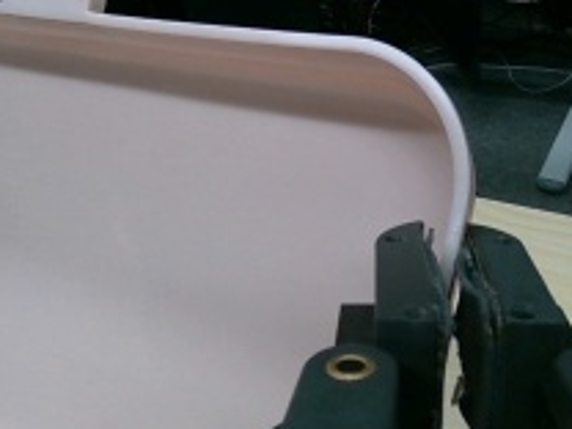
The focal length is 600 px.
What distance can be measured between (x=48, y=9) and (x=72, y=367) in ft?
0.358

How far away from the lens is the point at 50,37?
20.4cm

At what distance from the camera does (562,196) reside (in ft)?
4.415

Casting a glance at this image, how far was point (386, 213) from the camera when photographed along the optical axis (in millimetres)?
151

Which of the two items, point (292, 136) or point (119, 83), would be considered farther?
point (119, 83)

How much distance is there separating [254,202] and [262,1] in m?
1.415

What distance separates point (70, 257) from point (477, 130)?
1552 mm

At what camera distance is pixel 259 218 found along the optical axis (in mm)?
174

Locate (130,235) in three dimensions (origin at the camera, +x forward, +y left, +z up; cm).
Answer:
(19.6, 4.7, -0.7)

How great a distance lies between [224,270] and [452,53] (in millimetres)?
1665

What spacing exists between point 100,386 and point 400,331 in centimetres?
14.4

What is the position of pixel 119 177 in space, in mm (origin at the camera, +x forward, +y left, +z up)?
(199, 51, 11)

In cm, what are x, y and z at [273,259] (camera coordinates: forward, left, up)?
(17.1, 0.3, -1.3)

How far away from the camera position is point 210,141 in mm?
184

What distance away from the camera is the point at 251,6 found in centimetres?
150.2

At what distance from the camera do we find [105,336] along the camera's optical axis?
19.7 cm

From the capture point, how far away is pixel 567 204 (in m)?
1.320

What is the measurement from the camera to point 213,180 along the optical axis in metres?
0.183

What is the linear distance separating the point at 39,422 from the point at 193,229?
0.081 metres

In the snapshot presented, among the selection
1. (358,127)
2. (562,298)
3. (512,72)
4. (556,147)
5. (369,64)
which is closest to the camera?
(369,64)

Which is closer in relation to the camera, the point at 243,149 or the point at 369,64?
the point at 369,64

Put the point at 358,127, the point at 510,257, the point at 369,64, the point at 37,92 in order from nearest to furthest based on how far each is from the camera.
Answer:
the point at 510,257 < the point at 369,64 < the point at 358,127 < the point at 37,92

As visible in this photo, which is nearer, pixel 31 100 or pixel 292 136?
pixel 292 136
